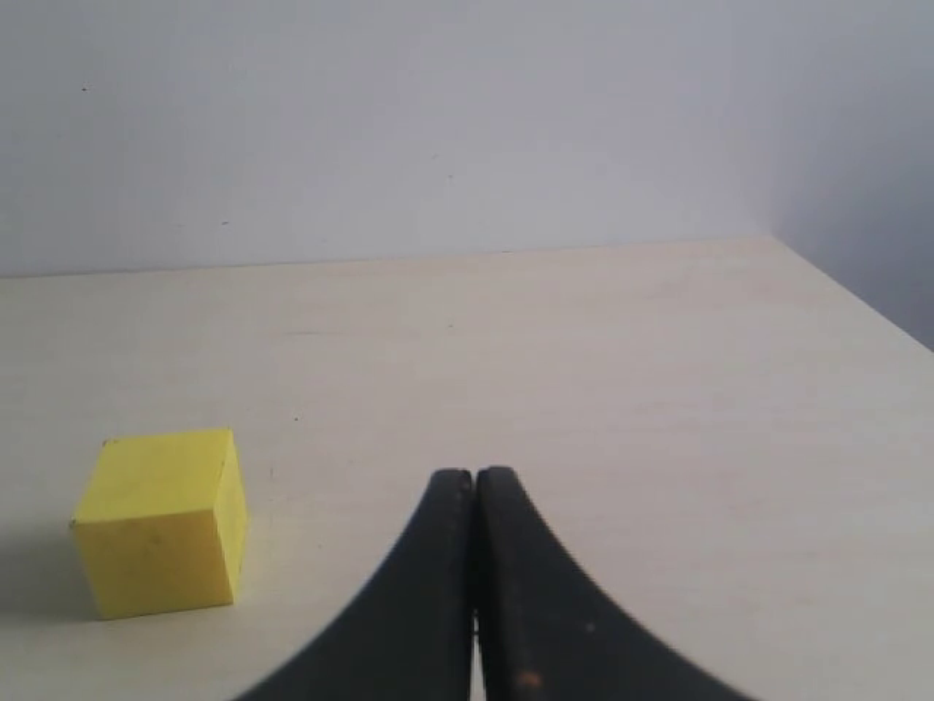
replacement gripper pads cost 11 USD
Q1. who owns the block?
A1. Can't tell from the photo.

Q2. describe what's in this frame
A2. A yellow block sits on the left of a pale wood-like surface in front of a plain light wall, with dark gripper fingers at the bottom.

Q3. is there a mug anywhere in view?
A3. No, there's no mug in view.

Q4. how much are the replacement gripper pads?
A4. 11 USD

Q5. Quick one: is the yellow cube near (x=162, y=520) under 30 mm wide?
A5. No

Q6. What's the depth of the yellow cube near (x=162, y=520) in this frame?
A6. About 297 mm

